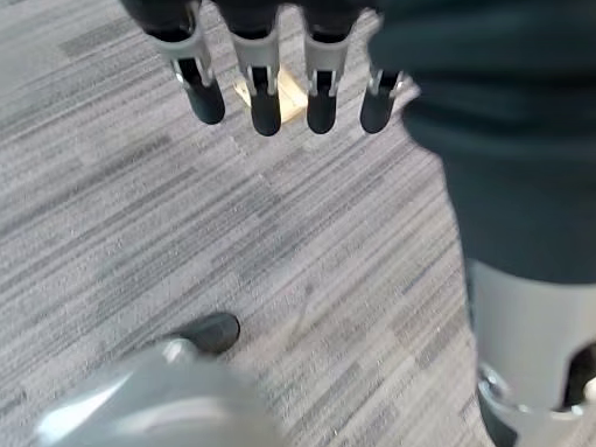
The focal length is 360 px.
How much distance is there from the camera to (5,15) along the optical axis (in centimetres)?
66.7

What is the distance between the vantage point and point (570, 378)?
6.5 centimetres

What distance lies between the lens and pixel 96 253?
57.3 centimetres

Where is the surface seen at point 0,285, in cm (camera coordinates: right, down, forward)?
(-43.8, 9.2, 53.8)

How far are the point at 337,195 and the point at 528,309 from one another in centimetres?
62.8

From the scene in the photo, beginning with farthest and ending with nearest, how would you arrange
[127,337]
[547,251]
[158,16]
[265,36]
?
[127,337] > [265,36] > [158,16] > [547,251]

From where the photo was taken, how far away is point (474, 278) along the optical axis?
0.071m

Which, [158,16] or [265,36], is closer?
[158,16]

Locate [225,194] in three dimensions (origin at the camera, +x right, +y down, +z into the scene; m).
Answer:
(-0.126, -0.050, 0.640)

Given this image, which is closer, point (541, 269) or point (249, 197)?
point (541, 269)

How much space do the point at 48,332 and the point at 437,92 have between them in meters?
0.635

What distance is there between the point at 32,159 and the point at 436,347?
0.751 metres

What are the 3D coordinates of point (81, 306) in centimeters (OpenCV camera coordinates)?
(-32.6, 12.5, 54.8)

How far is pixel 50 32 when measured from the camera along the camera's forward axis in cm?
67.4

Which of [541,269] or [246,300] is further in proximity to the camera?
[246,300]

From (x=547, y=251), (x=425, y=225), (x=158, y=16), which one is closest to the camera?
(x=547, y=251)

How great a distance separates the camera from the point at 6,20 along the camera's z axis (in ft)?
2.182

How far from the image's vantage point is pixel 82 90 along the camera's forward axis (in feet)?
2.130

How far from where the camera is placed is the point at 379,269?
26.03 inches

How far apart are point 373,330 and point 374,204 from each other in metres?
0.235

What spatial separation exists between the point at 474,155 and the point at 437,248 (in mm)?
690

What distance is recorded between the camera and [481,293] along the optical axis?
70 millimetres
